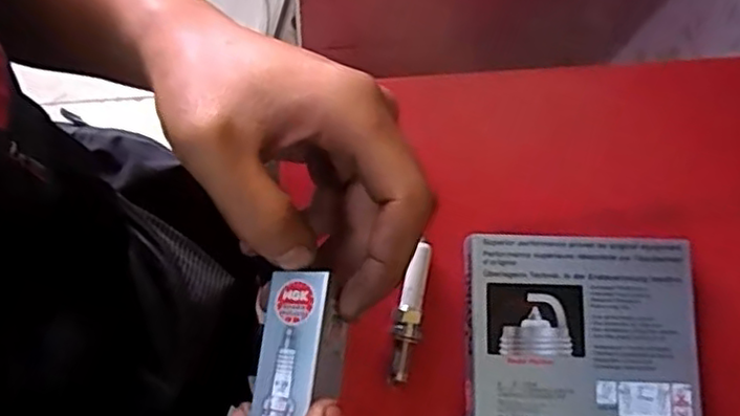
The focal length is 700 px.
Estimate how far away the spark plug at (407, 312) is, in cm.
34.6
